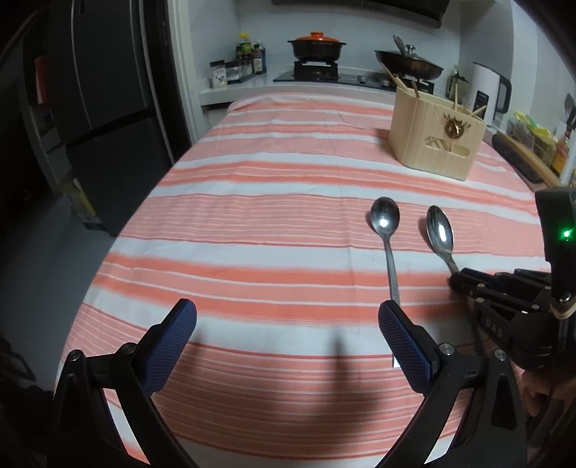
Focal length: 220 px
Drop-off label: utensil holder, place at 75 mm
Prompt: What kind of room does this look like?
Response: It looks like a kitchen.

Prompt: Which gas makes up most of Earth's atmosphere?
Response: Nitrogen

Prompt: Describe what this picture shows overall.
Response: A table with a striped cloth stands in a kitchen, with metal spoons and a beige holder full of utensils on it. Behind it are a stove with cookware, some jars and bottles, and a dark refrigerator. Black gripper parts show at the bottom, and a black device is held at the right edge.

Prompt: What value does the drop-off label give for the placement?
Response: 75 mm

Prompt: Which has the lower depth value, the spot at (161, 89) or the slim spoon near (387, 230)? Answer in a sentence.
Response: Between the slim spoon near (387, 230) and the spot at (161, 89), the nearer to the camera turns out to be the slim spoon near (387, 230).

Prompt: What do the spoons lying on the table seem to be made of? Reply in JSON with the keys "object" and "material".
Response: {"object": "spoons", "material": "metal"}

